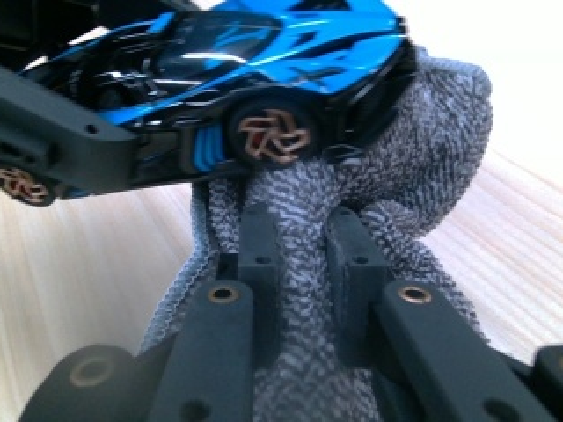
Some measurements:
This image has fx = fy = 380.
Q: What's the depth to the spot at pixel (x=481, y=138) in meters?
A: 0.110 m
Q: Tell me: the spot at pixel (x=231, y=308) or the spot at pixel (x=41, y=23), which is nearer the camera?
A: The spot at pixel (x=231, y=308)
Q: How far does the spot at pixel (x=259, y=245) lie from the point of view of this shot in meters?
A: 0.081 m
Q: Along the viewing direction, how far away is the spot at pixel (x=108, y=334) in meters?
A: 0.199 m
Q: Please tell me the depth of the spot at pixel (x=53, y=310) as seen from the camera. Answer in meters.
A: 0.215 m
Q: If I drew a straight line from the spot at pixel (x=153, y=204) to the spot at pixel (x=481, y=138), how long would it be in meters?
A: 0.199 m
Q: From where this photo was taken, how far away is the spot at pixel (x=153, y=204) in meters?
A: 0.250 m
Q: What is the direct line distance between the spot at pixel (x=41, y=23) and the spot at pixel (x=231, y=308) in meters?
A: 0.151 m
